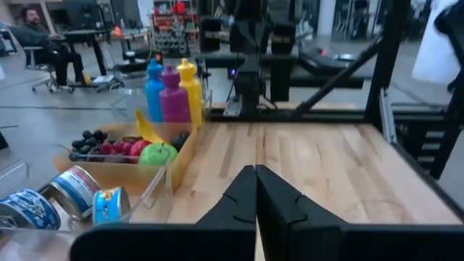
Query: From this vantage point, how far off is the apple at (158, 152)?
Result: 44.6 cm
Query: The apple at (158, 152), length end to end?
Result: 6.7 cm
